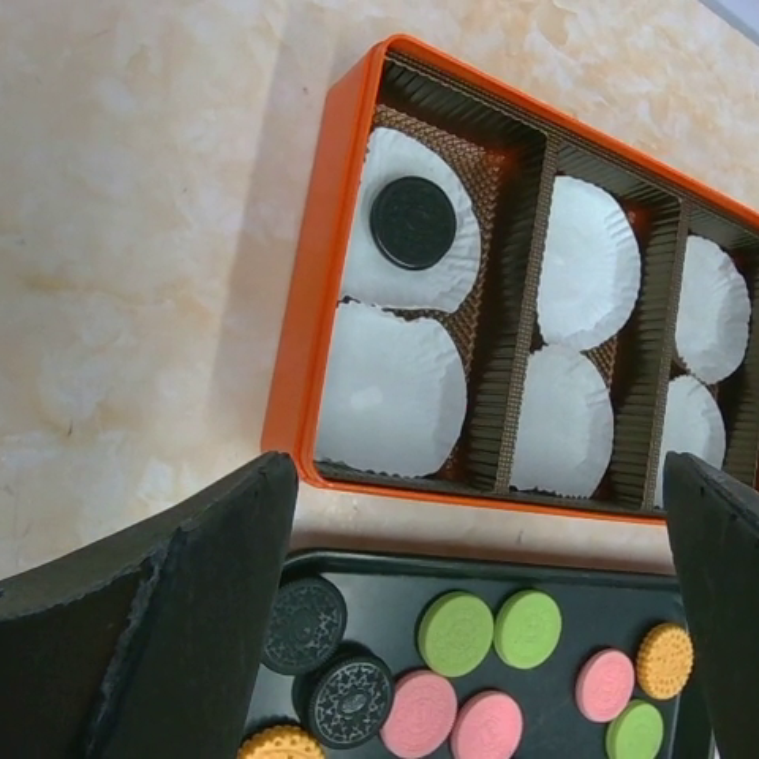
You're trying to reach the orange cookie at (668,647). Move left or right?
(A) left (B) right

(B) right

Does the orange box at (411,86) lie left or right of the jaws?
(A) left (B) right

(A) left

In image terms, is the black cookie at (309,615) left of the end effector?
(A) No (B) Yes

(B) Yes

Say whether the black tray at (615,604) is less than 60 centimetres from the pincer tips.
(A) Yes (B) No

(A) Yes

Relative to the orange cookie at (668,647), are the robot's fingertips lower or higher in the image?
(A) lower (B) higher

(B) higher

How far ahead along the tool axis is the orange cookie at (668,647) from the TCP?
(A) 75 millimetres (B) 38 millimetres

(A) 75 millimetres

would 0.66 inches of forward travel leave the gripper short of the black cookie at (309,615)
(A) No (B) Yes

(B) Yes

